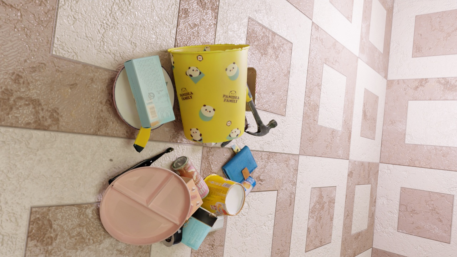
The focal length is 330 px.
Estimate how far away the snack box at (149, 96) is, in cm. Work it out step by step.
Edges: (140, 58), (160, 125)
True size ≈ 17.6 cm
Apparent size = √((160 − 140)² + (125 − 58)²) = 70 px
Depth = focal length × true size ÷ apparent size = 330 × 17.6 ÷ 70 = 83.0 cm
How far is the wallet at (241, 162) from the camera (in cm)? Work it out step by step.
Edges: (226, 177), (252, 154)
True size ≈ 12.8 cm
Apparent size = √((252 − 226)² + (177 − 154)²) = 35 px
Depth = focal length × true size ÷ apparent size = 330 × 12.8 ÷ 35 = 120.7 cm
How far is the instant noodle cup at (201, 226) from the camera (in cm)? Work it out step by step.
Edges: (208, 210), (185, 244)
True size ≈ 12.7 cm
Apparent size = √((208 − 185)² + (244 − 210)²) = 41 px
Depth = focal length × true size ÷ apparent size = 330 × 12.7 ÷ 41 = 102.2 cm
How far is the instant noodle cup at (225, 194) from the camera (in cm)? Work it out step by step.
Edges: (202, 199), (245, 198)
True size ≈ 14.3 cm
Apparent size = √((245 − 202)² + (199 − 198)²) = 43 px
Depth = focal length × true size ÷ apparent size = 330 × 14.3 ÷ 43 = 109.7 cm
